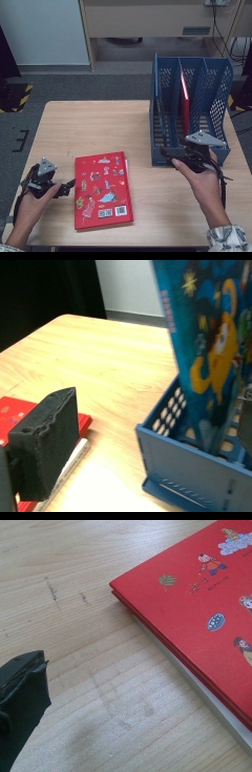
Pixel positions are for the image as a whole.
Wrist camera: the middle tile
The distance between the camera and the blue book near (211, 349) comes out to 19.9 cm.
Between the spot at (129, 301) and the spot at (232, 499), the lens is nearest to the spot at (232, 499).
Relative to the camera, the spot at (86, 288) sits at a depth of 155.6 cm.
